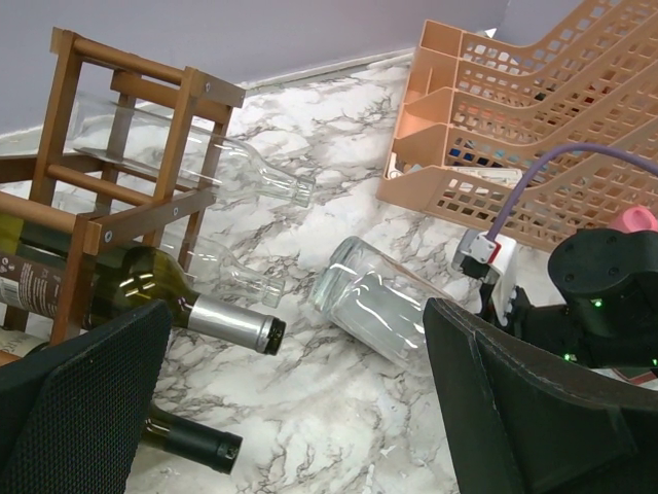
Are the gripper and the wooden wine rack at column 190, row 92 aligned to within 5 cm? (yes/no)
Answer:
no
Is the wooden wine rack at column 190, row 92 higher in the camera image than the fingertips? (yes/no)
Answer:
Yes.
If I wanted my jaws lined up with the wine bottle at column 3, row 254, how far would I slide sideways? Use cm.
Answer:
Should be 20.7 cm to the left.
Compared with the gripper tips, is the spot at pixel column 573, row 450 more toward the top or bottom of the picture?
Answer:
The spot at pixel column 573, row 450 is closer to the bottom edge than the gripper tips.
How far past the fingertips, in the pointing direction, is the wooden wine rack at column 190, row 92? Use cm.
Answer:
24.0 cm along the approach axis.
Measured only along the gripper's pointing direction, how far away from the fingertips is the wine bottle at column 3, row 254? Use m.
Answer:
0.113 m more.
